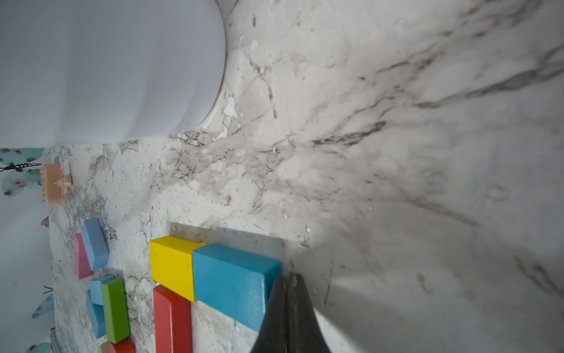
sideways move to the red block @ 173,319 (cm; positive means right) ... -8
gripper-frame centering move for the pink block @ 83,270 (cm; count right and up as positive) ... [-31, -17]
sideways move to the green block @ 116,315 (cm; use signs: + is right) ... -19
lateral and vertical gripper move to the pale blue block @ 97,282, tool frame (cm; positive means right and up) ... [-24, -14]
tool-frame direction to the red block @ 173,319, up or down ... down
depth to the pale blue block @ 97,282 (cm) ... 25
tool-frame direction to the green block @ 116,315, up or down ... down
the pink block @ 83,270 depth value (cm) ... 31
